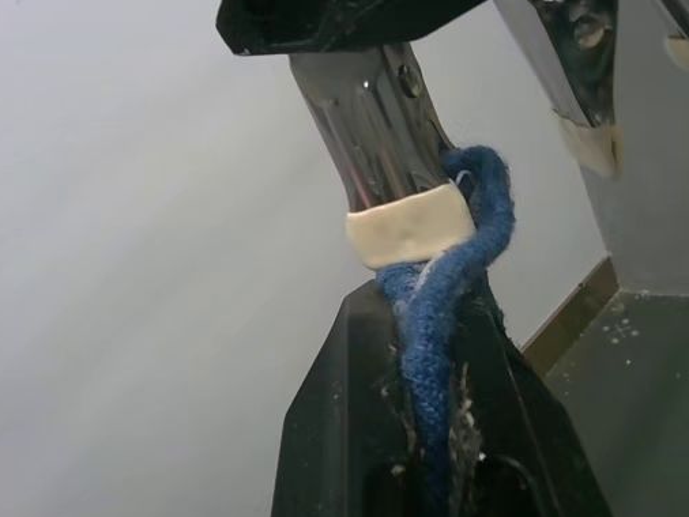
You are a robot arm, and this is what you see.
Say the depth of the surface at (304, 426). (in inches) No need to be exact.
The camera is 3 in from the surface at (304, 426).
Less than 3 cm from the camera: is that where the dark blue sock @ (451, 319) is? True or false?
false
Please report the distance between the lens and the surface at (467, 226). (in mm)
80 mm or so.
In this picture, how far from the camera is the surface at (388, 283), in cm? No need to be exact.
I'd estimate 8 cm.
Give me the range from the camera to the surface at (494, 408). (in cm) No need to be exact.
Depth: 6 cm.
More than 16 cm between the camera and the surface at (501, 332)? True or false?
false
